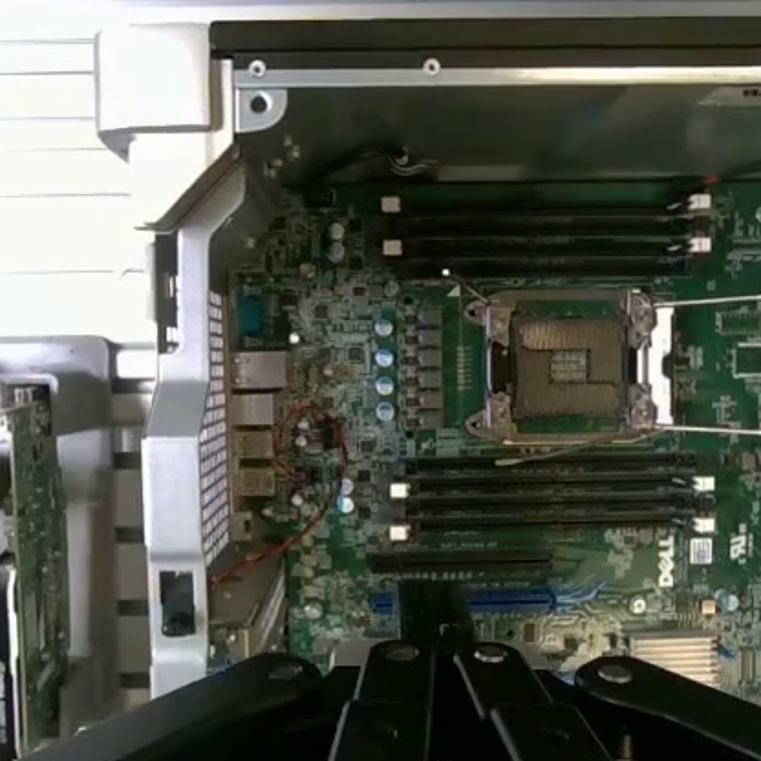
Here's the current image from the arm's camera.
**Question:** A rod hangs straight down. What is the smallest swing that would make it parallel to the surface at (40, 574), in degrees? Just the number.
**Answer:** 6

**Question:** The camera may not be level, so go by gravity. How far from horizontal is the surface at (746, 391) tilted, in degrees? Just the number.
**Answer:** 2

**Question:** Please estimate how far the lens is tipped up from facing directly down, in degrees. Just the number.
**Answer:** 1

